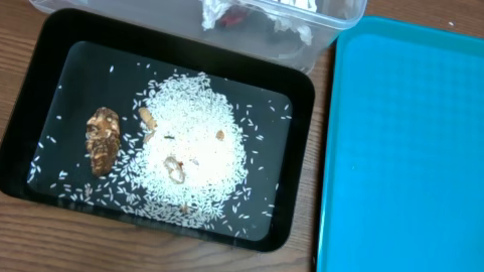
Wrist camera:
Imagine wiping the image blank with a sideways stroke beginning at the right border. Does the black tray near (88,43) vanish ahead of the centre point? no
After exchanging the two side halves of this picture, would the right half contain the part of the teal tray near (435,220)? no
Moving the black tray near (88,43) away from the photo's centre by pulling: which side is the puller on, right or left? left
